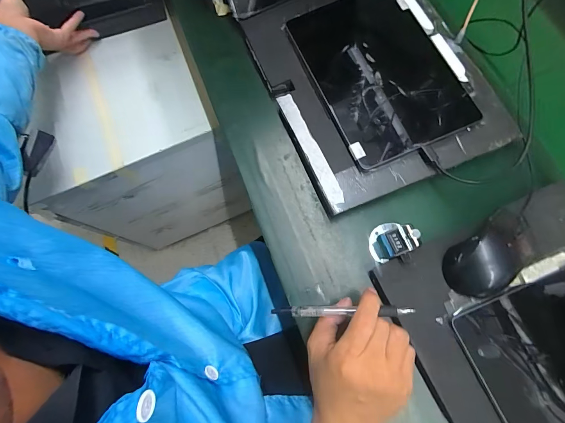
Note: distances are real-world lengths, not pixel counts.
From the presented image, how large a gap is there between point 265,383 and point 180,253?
2.132 feet

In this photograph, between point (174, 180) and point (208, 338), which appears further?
point (174, 180)

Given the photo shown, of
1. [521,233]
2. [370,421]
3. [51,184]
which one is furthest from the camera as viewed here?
[51,184]

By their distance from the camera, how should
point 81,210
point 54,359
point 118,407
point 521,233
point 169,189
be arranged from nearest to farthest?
1. point 118,407
2. point 54,359
3. point 521,233
4. point 81,210
5. point 169,189

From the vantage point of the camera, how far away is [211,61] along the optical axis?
0.515 metres

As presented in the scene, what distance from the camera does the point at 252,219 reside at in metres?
1.113

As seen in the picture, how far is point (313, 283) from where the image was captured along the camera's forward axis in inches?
14.88

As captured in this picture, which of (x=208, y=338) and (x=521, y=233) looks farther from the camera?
(x=208, y=338)

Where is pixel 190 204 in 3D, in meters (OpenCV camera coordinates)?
(-0.253, -0.020, 0.831)

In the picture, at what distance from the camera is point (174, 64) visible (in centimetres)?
60.1

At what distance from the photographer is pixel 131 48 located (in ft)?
1.981

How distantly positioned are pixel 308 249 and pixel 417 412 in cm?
21.4

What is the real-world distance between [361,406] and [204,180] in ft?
1.966

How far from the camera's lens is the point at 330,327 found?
1.038 ft

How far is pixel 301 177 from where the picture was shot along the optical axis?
1.368ft

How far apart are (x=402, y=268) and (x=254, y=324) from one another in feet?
0.915

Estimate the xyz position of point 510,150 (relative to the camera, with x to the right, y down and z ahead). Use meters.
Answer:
(0.288, -0.077, 0.382)

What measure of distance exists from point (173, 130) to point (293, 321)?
17.10 inches

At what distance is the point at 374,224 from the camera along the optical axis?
1.317ft

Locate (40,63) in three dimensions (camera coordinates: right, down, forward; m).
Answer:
(-0.391, -0.240, 0.488)

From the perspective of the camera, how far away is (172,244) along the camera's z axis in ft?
3.517

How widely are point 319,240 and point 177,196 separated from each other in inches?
19.29

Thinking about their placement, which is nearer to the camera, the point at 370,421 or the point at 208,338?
the point at 370,421
